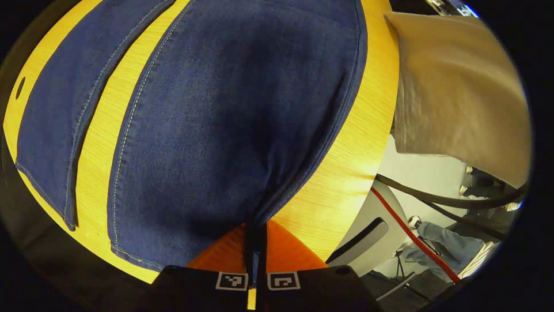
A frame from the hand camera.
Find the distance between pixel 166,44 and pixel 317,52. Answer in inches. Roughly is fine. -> 5 inches
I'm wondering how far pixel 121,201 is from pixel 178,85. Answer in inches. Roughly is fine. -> 4 inches
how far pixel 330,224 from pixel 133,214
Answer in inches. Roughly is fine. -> 6 inches
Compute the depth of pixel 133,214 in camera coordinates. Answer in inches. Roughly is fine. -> 4 inches
